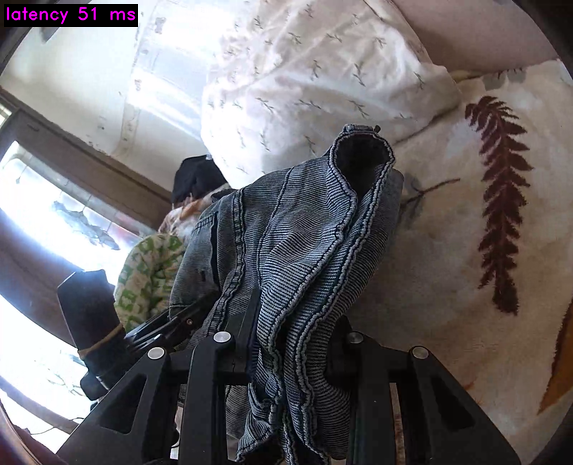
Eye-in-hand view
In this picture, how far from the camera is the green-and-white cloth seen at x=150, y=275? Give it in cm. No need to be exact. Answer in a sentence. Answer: The distance from the camera to the green-and-white cloth seen at x=150, y=275 comes out to 42 cm.
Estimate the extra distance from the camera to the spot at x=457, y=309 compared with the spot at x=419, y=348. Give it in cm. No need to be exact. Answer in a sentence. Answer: The offset in depth of the spot at x=457, y=309 relative to the spot at x=419, y=348 is 4 cm.
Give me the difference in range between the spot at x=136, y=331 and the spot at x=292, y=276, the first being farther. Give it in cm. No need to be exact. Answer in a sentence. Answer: The extra depth of the spot at x=136, y=331 over the spot at x=292, y=276 is 10 cm.
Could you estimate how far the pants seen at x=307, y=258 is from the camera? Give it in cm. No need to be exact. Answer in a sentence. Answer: In this image, the depth of the pants seen at x=307, y=258 is roughly 8 cm.
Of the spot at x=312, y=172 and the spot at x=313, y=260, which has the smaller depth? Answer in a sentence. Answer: Looking at the spot at x=312, y=172 and the spot at x=313, y=260, what sits nearer the lens is the spot at x=313, y=260.
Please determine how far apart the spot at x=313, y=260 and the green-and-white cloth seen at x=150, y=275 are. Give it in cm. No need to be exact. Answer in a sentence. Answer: A straight line from the spot at x=313, y=260 to the green-and-white cloth seen at x=150, y=275 would be 47 cm long.
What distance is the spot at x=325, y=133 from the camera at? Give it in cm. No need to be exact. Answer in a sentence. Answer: From the viewpoint of this photo, the spot at x=325, y=133 is 22 cm away.
